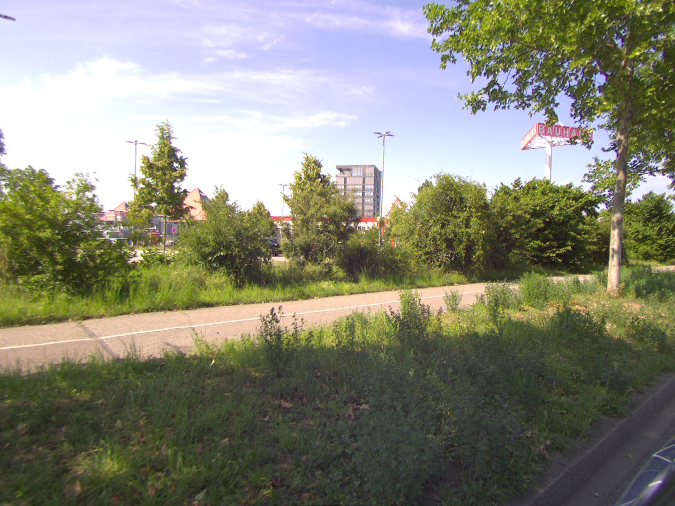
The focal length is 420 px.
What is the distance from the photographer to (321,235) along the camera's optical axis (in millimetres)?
13220

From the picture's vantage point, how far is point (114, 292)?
27.7 ft

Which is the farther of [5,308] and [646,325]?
[5,308]

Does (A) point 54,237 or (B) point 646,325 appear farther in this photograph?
(A) point 54,237

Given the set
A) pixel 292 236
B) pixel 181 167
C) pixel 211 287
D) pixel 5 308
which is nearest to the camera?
pixel 5 308

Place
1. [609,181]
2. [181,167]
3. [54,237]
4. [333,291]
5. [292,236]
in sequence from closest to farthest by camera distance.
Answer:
1. [54,237]
2. [333,291]
3. [292,236]
4. [181,167]
5. [609,181]

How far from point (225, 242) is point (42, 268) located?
400 centimetres

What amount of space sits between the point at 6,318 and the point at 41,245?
71.4 inches

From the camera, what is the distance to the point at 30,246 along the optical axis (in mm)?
8152

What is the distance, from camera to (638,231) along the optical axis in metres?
37.8

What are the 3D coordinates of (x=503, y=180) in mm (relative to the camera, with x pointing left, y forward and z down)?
(-9722, 24589, -4058)

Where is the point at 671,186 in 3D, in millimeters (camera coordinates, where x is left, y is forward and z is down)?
(-25813, 32759, -4955)

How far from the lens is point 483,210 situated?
55.1 ft

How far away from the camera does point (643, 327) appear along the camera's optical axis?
21.1ft

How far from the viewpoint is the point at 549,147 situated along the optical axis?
226 ft

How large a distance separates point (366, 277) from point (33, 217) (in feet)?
30.1

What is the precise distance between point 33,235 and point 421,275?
1167 cm

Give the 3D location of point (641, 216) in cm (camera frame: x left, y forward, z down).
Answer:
(-2881, 4027, -332)

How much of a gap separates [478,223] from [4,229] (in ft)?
46.9

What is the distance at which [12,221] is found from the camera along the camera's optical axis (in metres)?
8.18

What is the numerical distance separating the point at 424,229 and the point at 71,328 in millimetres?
12978

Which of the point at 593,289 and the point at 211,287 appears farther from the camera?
the point at 593,289

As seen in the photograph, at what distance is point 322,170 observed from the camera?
73.7 ft
